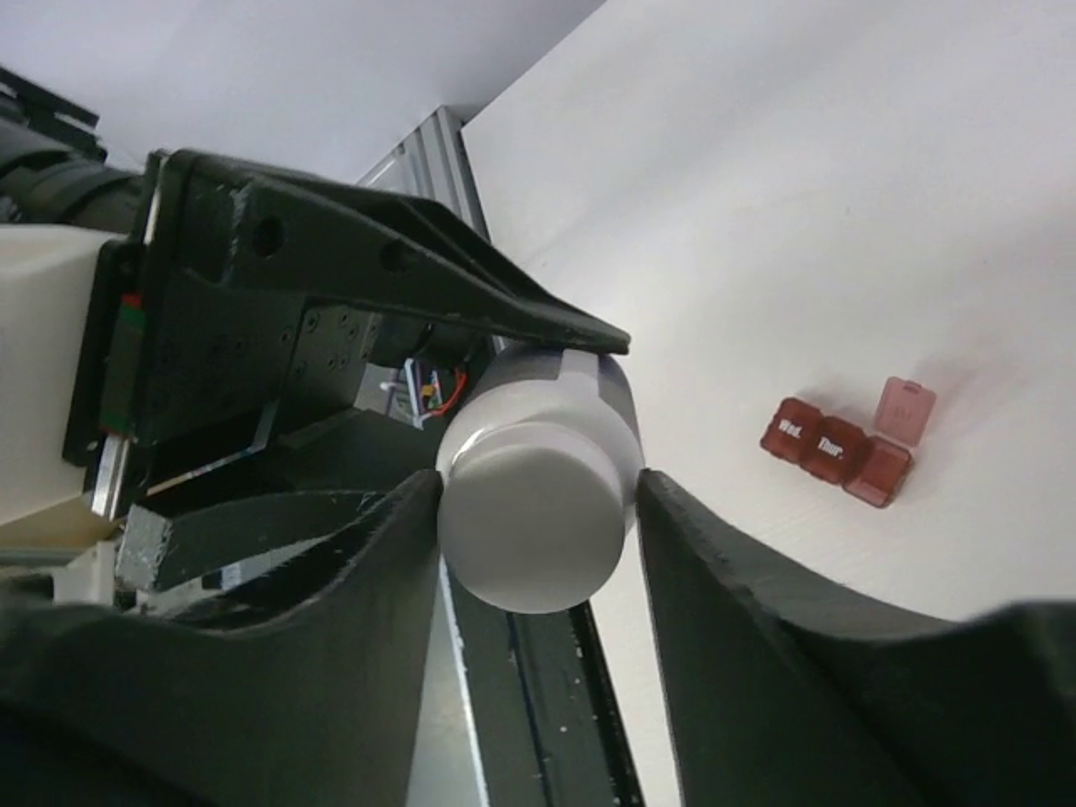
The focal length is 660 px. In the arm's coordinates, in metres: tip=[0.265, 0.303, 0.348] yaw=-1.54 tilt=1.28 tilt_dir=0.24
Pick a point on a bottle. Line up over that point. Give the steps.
Bottle: at (540, 458)
Spot straight below the gripper: (540, 481)
Gap right in the image ≈ 0.012 m
Gap up in the image ≈ 0.001 m
Image right, in the arm's axes = (cos(yaw), sin(yaw)) = (cos(-1.54), sin(-1.54)) = (0.031, -1.000)
Image up, in the arm's axes = (-sin(yaw), cos(yaw)) = (1.000, 0.031)
Move = gap right × image right + gap up × image up = 0.012 × (0.031, -1.000) + 0.001 × (1.000, 0.031) = (0.001, -0.012) m
Target = tip + move = (0.265, 0.303) + (0.001, -0.012) = (0.266, 0.291) m
Distance to move = √(0.001² + (-0.012)²) = 0.012 m
Lined up already (within 0.02 m)? 0.012 < 0.02, so yes
